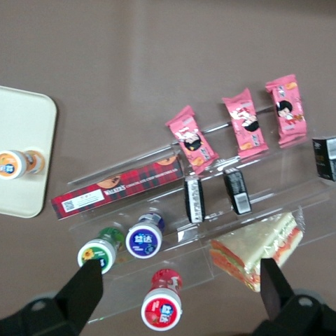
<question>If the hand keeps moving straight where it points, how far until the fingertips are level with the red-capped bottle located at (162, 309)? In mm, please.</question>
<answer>192 mm</answer>
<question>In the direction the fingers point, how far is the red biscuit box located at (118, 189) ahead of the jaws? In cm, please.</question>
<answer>32 cm</answer>
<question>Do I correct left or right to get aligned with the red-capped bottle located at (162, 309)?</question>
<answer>Left</answer>
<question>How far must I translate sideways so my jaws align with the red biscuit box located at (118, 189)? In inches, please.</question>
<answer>Left: 5 in</answer>
